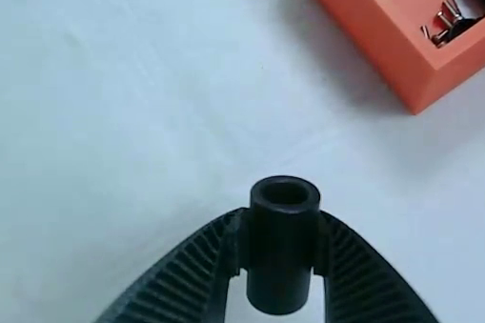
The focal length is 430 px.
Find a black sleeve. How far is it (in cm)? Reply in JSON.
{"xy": [283, 265], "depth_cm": 12.5}
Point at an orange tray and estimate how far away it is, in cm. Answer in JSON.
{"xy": [362, 27], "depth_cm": 17.8}
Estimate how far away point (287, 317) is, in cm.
18.1
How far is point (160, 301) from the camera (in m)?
0.092
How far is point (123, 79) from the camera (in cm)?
21.6
